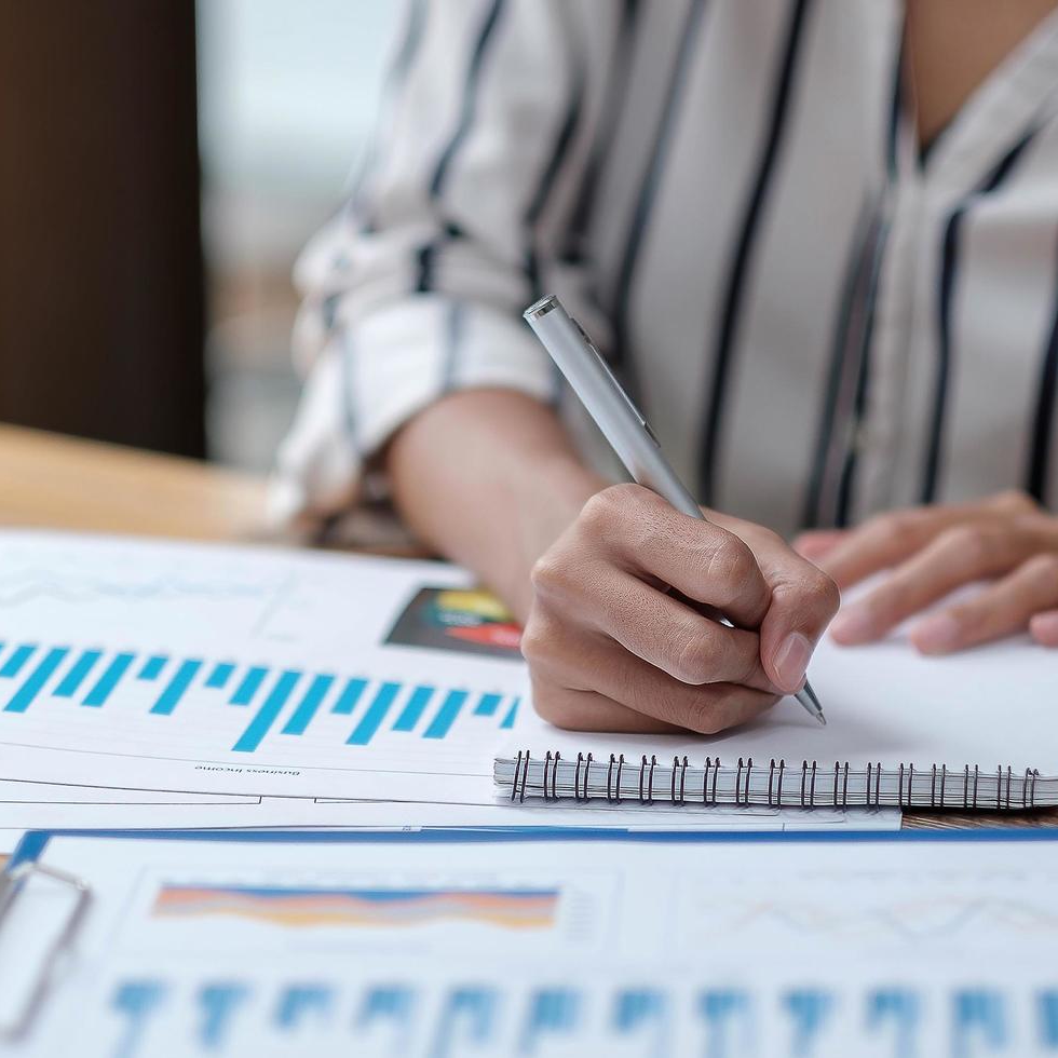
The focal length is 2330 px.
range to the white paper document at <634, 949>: 20.7 inches
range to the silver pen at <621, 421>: 25.4 inches
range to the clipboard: 21.5 inches
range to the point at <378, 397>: 33.9 inches
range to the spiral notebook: 24.3 inches
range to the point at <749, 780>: 23.8 inches
